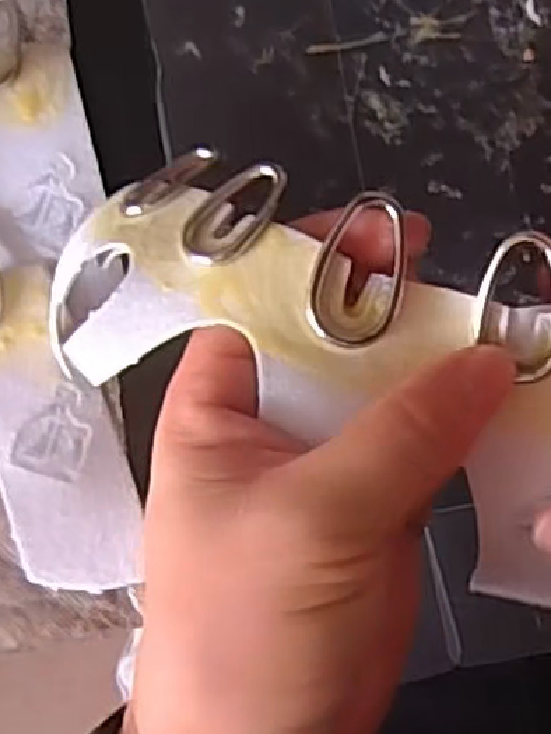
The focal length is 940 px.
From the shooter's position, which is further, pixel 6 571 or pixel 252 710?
pixel 6 571

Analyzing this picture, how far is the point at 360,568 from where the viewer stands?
18.2 centimetres

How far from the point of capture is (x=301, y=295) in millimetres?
203

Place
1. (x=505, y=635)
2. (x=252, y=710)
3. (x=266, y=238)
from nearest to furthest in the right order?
(x=252, y=710), (x=266, y=238), (x=505, y=635)

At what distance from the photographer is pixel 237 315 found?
205 mm

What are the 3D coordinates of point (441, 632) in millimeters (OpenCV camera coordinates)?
(46, 74, 264)

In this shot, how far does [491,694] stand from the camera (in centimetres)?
30.2

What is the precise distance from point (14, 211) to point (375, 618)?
0.162 meters

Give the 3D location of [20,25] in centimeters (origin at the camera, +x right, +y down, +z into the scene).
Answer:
(-7.6, -10.3, 28.4)

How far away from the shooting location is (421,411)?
18.4 centimetres

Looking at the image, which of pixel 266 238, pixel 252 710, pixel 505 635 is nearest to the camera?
pixel 252 710

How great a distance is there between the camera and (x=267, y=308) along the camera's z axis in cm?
20.4

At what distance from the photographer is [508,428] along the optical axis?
20.5 cm

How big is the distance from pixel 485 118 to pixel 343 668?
16.6 centimetres

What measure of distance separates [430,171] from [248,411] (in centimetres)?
11.1

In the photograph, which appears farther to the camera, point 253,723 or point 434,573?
point 434,573

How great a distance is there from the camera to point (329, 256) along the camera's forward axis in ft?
0.659

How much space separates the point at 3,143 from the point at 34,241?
30mm

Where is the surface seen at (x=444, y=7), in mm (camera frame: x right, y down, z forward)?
(51, -109, 273)

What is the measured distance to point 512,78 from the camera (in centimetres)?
27.1

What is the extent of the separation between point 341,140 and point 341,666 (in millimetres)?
154

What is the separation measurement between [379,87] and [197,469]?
0.454ft

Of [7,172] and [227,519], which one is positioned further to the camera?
[7,172]
